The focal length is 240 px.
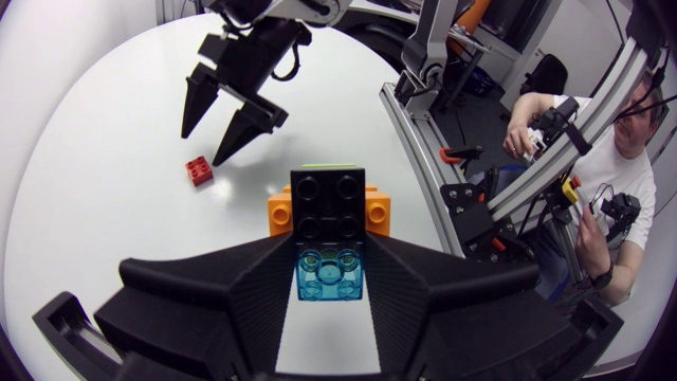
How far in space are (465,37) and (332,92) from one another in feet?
5.138

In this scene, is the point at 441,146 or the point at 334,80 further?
the point at 334,80

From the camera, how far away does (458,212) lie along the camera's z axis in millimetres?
323

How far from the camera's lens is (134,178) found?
28.2 cm

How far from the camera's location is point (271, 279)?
0.220 ft

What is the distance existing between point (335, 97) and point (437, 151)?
9.15 inches

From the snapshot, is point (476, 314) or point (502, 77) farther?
point (502, 77)

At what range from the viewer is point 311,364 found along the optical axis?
0.209 metres

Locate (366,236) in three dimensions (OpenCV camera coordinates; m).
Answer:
(0.017, 0.028, 0.103)

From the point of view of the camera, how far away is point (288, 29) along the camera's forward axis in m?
0.255

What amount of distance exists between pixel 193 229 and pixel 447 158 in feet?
1.360

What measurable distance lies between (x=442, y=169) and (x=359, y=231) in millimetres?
327

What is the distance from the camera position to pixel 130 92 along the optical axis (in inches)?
14.81

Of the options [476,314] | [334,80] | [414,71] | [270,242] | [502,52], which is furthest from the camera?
[502,52]

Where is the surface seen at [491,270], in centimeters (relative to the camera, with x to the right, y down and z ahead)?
(3.6, 2.1, 4.0)

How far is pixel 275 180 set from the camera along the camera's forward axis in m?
0.340

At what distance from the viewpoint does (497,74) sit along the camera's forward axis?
260.3 cm

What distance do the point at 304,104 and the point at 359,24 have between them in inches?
30.49

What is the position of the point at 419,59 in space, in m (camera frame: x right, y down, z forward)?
(0.164, -0.199, 0.371)

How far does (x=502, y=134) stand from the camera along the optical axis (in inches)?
79.78

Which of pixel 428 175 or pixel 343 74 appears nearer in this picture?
pixel 428 175

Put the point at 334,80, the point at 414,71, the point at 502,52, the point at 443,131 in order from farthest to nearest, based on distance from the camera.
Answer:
the point at 502,52, the point at 443,131, the point at 334,80, the point at 414,71

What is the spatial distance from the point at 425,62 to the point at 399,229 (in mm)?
284
